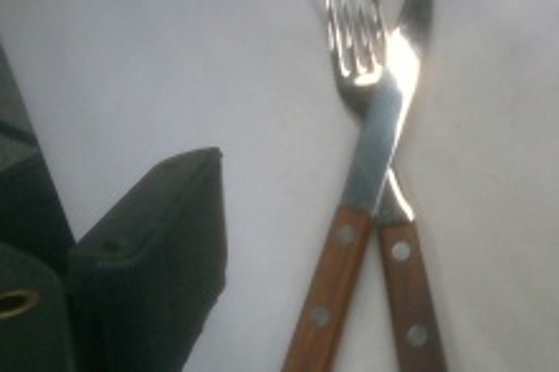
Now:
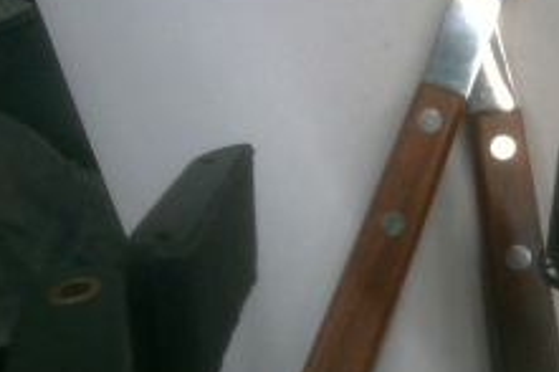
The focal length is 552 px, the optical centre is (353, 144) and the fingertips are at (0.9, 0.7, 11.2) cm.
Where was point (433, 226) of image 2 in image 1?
[354, 314]
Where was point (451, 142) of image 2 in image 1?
[364, 250]
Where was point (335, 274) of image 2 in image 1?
[280, 360]
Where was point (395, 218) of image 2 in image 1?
[322, 312]
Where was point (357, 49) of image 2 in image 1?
[293, 182]
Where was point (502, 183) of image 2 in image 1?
[402, 278]
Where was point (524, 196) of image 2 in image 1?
[420, 287]
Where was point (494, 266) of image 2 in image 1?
[400, 344]
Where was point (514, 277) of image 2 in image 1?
[416, 351]
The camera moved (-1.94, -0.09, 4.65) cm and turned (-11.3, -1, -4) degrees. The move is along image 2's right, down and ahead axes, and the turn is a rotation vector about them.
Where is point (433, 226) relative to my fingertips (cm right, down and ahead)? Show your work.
Same point in image 1: (354, 314)
Lens distortion: small
With the camera's turn undone = (354, 314) rotated by (11.3, 1, 4) degrees = (356, 200)
Shift in x = 356 - 433 = -77 px
Pixels from centre = 356 - 353 = 3 px
Depth = (focal length * move right - pixels from centre * move ahead) / shift = (552 * (-1.94) - 3 * 4.65) / (-77) = (-1070.88 - 13.95) / (-77) = -1084.83 / (-77) = 14.1 cm
Right of the camera = (x - centre x) * depth / focal length = (433 - 353) * 14.1 / 552 = 2.0 cm
Down from the camera = (y - centre y) * depth / focal length = (226 - 144) * 14.1 / 552 = 2.1 cm
From the fingertips = (right, down, depth) - fingertips = (2.0, 2.1, 14.1) - (0.9, 0.7, 11.2) = (1.1, 1.4, 2.9) cm
Between the fingers? no
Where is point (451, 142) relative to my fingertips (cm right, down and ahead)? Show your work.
Same point in image 1: (364, 250)
Lens distortion: small
With the camera's turn undone = (364, 250) rotated by (11.3, 1, 4) degrees = (370, 141)
Shift in x = 370 - 451 = -81 px
Pixels from centre = 370 - 353 = 17 px
Depth = (focal length * move right - pixels from centre * move ahead) / shift = (552 * (-1.94) - 17 * 4.65) / (-81) = (-1070.88 - 79.05) / (-81) = -1149.93 / (-81) = 14.2 cm
Right of the camera = (x - centre x) * depth / focal length = (451 - 353) * 14.2 / 552 = 2.5 cm
Down from the camera = (y - centre y) * depth / focal length = (142 - 144) * 14.2 / 552 = -0.1 cm
From the fingertips = (right, down, depth) - fingertips = (2.5, -0.1, 14.2) - (0.9, 0.7, 11.2) = (1.6, -0.8, 3.0) cm
Between the fingers? no
